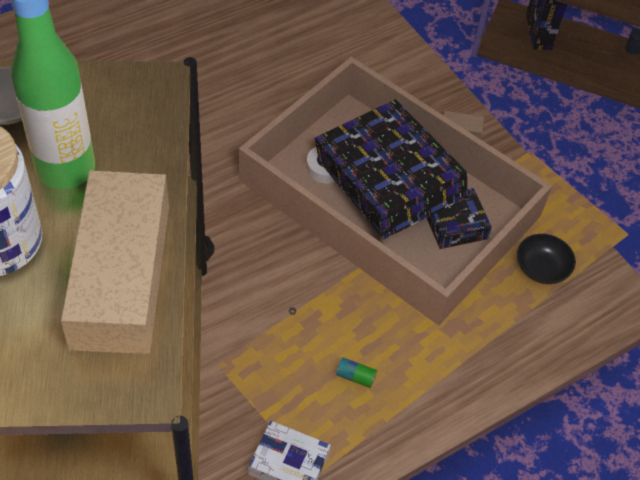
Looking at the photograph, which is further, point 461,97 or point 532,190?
point 461,97

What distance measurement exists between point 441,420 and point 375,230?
1.028 feet

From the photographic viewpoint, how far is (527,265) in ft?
5.062

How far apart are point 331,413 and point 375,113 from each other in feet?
1.535

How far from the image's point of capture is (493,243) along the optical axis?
147.4 centimetres

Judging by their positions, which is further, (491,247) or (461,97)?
(461,97)

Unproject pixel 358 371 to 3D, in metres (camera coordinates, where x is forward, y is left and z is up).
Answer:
(1.401, -0.051, -0.174)

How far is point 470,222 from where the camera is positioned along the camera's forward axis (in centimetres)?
154.3

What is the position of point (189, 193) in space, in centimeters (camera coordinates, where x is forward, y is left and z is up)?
(131.5, 16.2, 5.8)

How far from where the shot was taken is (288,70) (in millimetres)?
1748

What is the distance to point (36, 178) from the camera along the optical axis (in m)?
1.061

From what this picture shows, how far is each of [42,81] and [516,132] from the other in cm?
210.8

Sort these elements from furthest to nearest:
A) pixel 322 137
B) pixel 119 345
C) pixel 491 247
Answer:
pixel 322 137 → pixel 491 247 → pixel 119 345

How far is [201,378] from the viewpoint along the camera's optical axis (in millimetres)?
1410

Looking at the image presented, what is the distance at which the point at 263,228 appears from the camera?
1.559 m

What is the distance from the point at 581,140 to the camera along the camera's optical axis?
2.886 metres

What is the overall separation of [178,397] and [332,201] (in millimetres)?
703

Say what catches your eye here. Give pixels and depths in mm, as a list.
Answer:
- bottle [50, 99]: 952 mm
- box [391, 168]: 1509 mm
